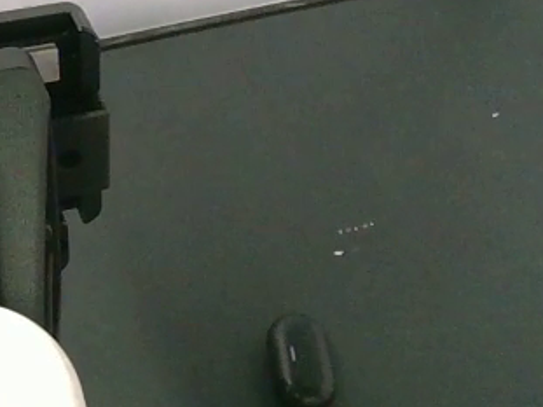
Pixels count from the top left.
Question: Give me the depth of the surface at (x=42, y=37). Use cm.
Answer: 16.9 centimeters.

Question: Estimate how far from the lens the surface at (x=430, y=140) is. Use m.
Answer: 0.676 meters.

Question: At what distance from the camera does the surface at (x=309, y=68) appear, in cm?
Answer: 71.4 centimeters.

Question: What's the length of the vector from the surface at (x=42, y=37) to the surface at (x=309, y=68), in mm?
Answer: 559 millimeters.

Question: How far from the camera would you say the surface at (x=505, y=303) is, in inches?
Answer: 22.8 inches.

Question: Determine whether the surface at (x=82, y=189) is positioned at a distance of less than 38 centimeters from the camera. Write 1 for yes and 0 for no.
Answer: 1

